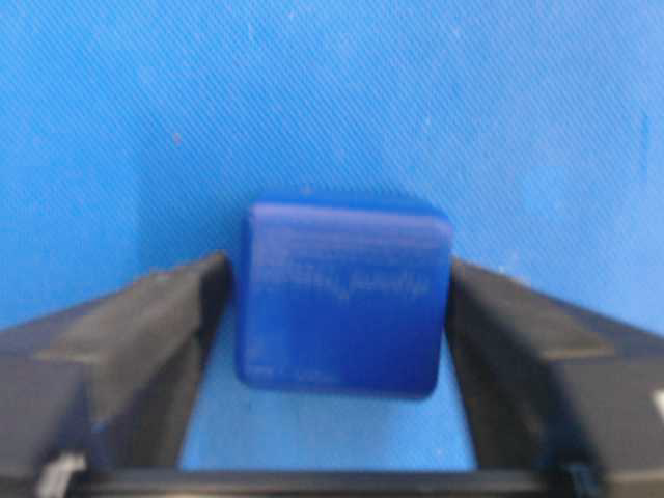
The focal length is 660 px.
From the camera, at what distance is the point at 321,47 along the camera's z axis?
0.16 m

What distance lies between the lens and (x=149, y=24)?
0.15m

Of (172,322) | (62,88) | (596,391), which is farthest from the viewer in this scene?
(62,88)

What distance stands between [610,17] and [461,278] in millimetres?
74

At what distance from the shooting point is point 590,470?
0.275 feet

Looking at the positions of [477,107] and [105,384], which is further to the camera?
[477,107]

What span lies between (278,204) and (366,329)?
1.21 inches

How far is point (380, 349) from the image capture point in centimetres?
13.4

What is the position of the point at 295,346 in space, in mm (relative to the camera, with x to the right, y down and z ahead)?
(-5, 20, 134)

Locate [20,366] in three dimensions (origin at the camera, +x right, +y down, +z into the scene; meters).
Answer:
(-0.043, 0.017, 0.093)

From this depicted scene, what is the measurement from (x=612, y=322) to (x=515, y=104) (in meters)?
0.07

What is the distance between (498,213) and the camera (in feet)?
0.53

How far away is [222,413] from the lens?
17.4cm

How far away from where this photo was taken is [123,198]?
0.16 metres

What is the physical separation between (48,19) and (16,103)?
0.02 m

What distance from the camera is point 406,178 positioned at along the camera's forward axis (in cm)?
16.1

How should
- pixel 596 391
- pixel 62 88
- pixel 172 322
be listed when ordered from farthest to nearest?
1. pixel 62 88
2. pixel 172 322
3. pixel 596 391

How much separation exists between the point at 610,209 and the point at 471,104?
0.143 feet

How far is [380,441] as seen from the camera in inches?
6.90

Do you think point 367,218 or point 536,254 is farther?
point 536,254

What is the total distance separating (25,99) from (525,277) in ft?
0.42

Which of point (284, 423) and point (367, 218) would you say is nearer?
point (367, 218)

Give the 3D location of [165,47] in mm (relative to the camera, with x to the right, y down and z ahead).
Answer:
(-37, -47, 155)
